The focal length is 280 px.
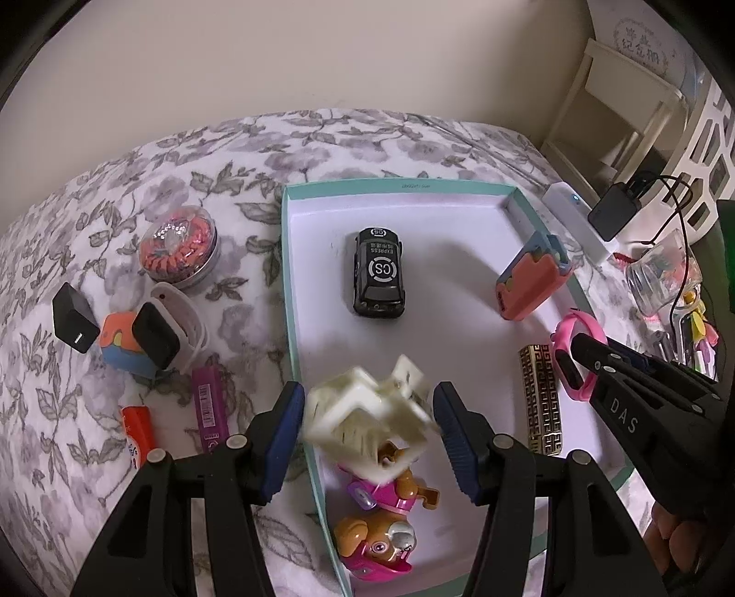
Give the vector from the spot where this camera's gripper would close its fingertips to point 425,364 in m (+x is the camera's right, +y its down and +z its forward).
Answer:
(0.039, -0.004, 0.048)

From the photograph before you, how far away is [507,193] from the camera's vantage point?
0.25m

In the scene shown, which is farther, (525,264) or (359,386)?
(525,264)

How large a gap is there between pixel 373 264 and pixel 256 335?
0.296ft

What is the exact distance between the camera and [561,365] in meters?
0.16

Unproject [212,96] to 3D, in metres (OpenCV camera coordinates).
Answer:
(-0.235, -0.334, 0.283)

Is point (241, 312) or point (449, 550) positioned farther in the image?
point (241, 312)

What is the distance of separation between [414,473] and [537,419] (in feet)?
0.29

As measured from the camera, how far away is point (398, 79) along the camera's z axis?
1.063ft

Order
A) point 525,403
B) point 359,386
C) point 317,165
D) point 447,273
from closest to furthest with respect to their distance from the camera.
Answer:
point 359,386 → point 525,403 → point 447,273 → point 317,165

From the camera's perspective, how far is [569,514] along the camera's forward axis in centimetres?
4.4

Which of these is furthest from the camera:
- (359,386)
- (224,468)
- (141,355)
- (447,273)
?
(447,273)

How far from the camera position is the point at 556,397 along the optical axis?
0.16 metres

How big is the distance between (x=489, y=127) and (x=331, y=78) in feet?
0.91

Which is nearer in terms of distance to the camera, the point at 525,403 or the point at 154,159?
the point at 525,403

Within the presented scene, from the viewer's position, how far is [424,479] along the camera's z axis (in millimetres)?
145

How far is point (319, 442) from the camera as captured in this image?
3.79 inches

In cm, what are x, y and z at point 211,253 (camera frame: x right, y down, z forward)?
(-12.0, -4.9, 19.2)

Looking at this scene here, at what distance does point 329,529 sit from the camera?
113mm

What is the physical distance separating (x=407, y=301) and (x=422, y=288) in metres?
0.02

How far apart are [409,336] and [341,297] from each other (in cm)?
5.4

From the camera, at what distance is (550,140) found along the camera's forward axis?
409 mm

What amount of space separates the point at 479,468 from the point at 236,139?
0.41 metres

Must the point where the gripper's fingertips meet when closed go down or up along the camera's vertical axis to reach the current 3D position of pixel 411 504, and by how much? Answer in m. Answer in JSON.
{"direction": "down", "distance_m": 0.061}

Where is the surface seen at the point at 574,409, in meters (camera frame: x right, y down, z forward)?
(0.166, 0.074, 0.171)

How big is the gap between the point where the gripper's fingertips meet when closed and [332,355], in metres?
0.05

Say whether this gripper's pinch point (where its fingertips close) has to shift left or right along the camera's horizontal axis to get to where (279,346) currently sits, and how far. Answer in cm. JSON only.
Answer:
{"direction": "left", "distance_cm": 5.7}
